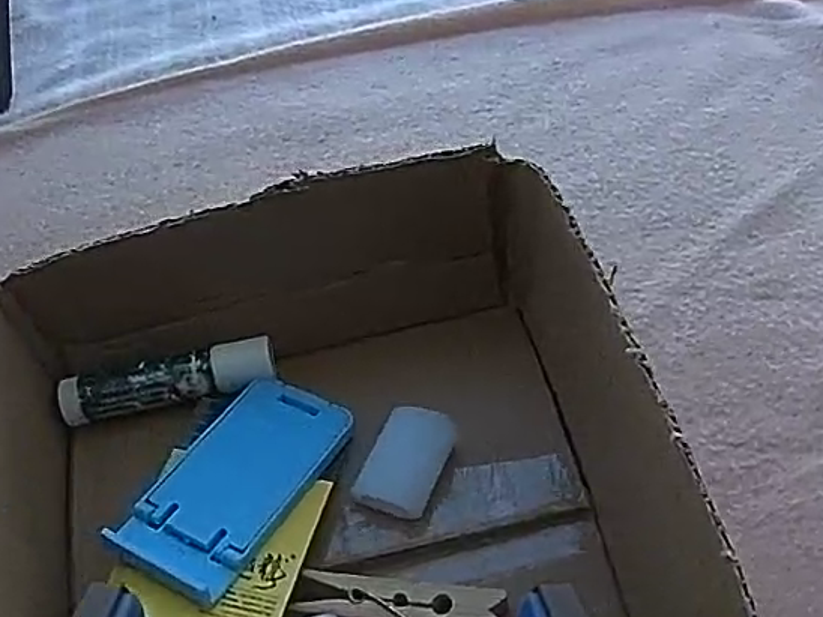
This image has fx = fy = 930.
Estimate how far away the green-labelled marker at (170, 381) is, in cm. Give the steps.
True span ≈ 7.1 cm
Edge pixels: (57, 407), (272, 359)
Span in the image = √((272 − 57)² + (407 − 359)²) = 220 px
Depth = focal length × true span / span in the image = 930 × 7.1 / 220 = 30.0 cm
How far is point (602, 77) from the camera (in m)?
0.369
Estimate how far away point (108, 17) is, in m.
0.479
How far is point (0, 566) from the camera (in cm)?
22.9
